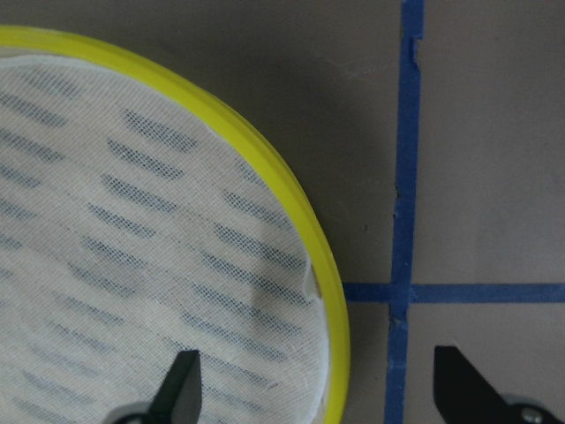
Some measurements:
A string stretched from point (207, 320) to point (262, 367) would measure 0.032 m.
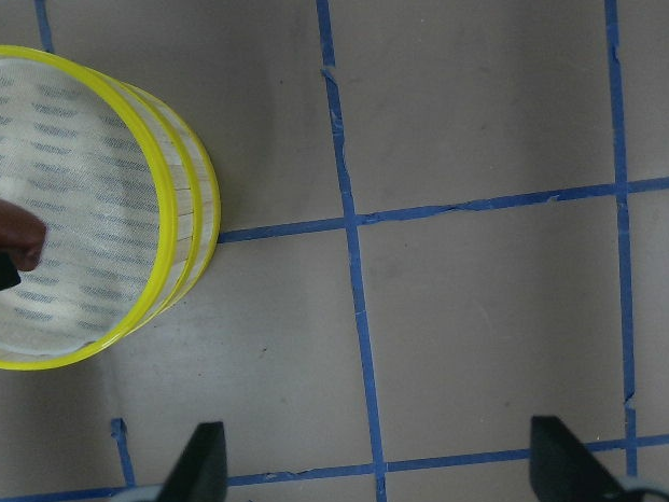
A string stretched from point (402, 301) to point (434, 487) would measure 0.188 m.
